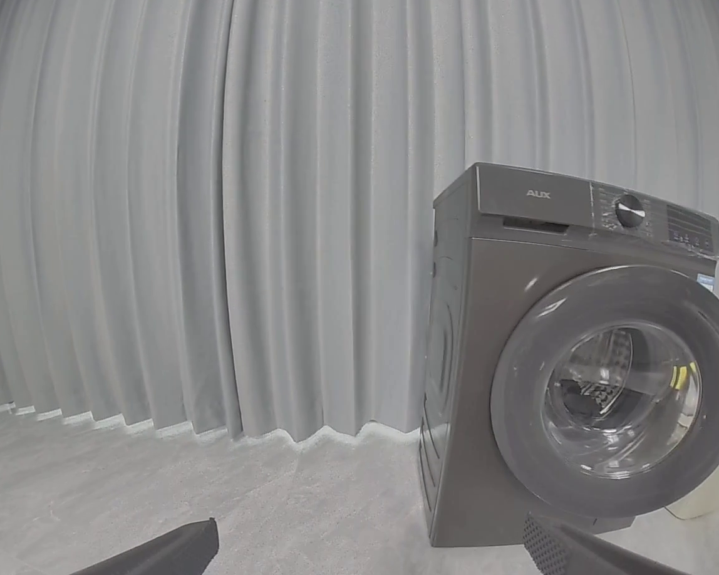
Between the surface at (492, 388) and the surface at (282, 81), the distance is 41.3 in.
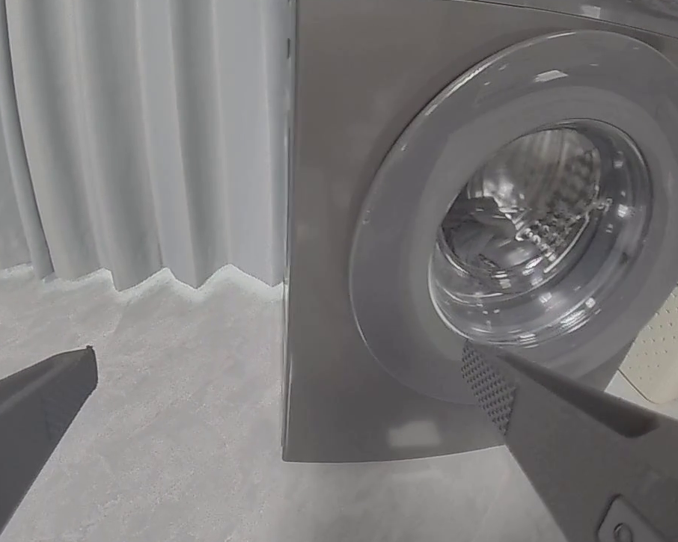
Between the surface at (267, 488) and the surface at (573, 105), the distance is 27.7 in.
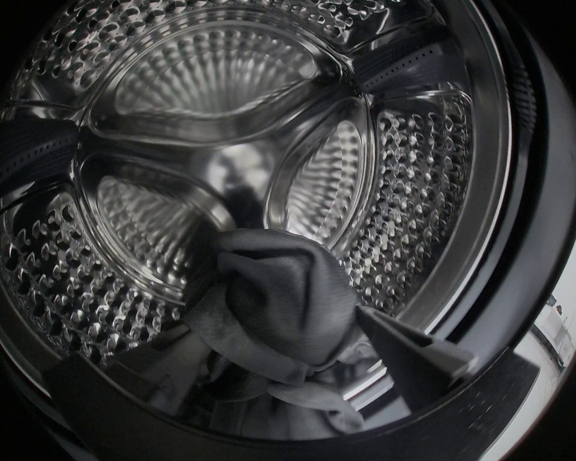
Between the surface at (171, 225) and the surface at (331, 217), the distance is 10.7 in.
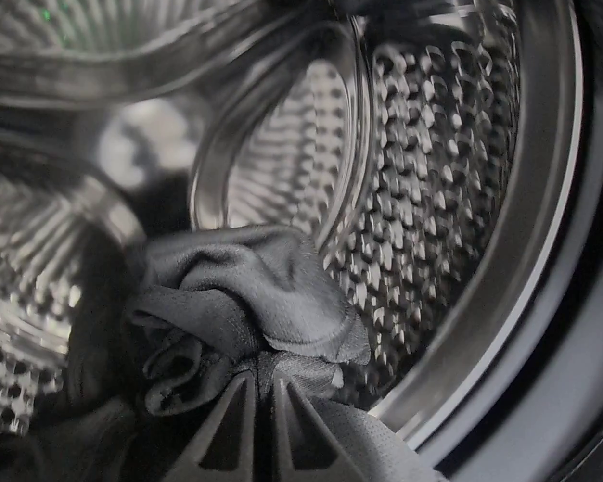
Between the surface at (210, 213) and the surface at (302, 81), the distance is 6.3 in.
